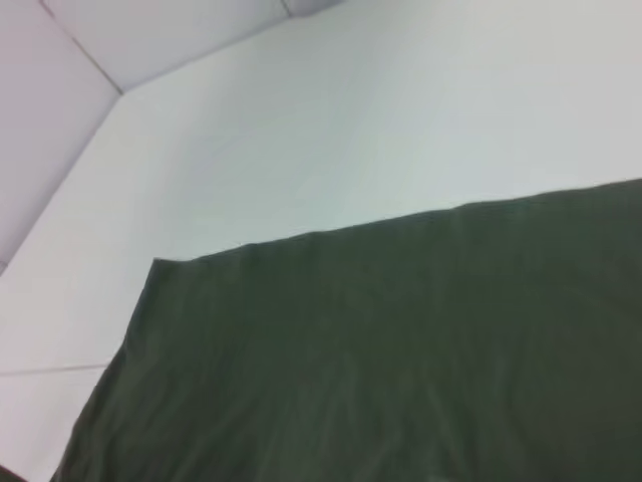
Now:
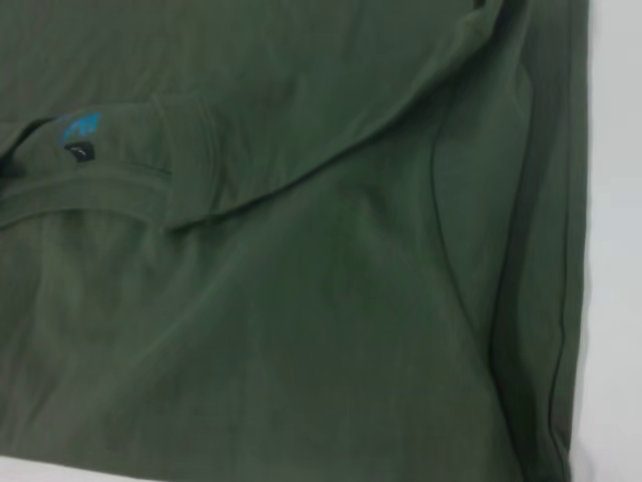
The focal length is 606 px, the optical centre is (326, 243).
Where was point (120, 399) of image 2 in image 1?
out of view
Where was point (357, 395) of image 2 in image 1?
out of view
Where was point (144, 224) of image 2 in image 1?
out of view
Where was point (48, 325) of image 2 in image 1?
out of view
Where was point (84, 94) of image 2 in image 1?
[260, 417]
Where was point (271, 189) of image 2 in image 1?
out of view
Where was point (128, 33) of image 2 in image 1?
[301, 360]
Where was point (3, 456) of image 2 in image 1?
out of view
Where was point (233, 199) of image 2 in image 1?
out of view
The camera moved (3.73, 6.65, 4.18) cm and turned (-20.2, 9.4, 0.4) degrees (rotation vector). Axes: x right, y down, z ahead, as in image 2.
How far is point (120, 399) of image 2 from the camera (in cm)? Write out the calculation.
Same point in image 1: out of view, so can't triangulate
Estimated depth ≈ 30.0 cm
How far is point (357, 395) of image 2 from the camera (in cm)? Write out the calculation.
Same point in image 1: out of view, so can't triangulate
Estimated depth ≈ 25.4 cm
